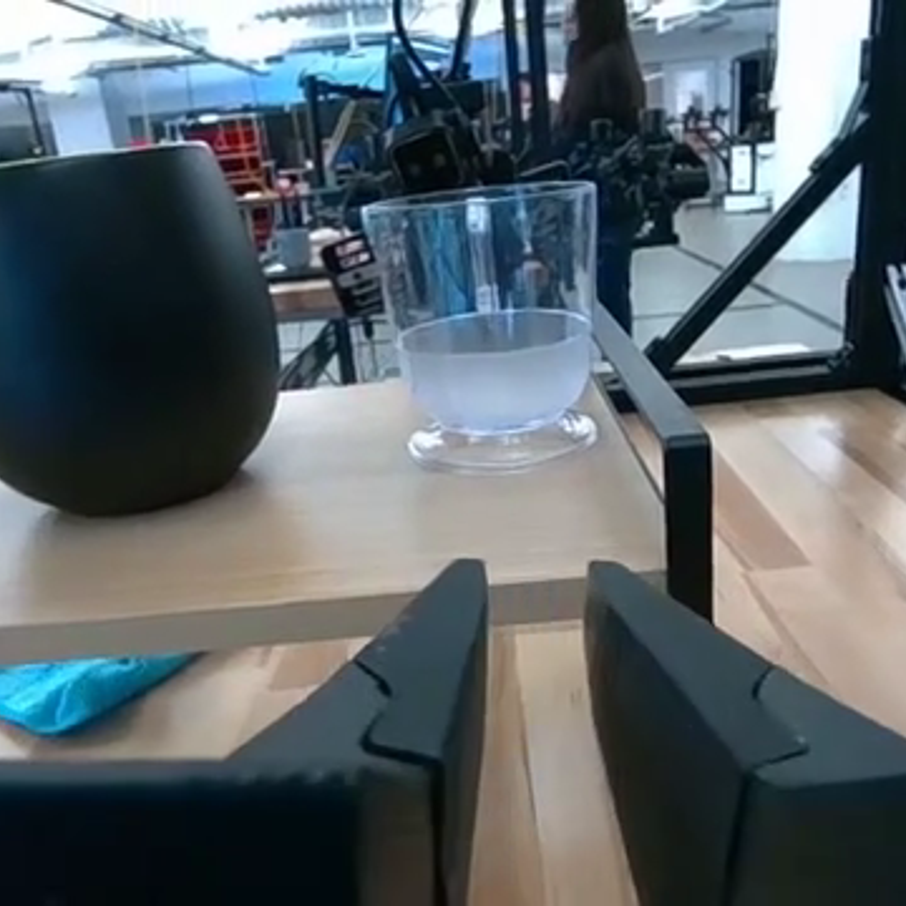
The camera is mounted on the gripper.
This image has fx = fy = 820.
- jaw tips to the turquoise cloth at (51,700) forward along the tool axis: 23.7 cm.
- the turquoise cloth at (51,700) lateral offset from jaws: 21.9 cm left.
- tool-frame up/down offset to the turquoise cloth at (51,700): 19.2 cm down.
